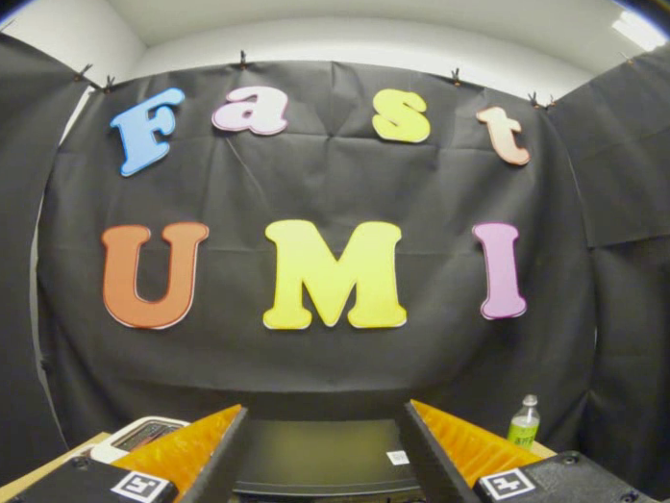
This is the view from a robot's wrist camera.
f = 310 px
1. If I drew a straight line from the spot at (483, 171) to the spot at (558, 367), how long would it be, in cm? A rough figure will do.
Around 74 centimeters.
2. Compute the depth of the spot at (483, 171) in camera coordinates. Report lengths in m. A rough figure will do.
It's 0.91 meters away.
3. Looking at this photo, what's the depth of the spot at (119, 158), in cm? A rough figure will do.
The depth is 80 centimeters.
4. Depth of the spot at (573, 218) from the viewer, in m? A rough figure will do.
The camera is 0.85 meters from the spot at (573, 218).
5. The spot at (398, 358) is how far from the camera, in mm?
675 millimeters.
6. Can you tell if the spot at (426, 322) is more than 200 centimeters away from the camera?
No.
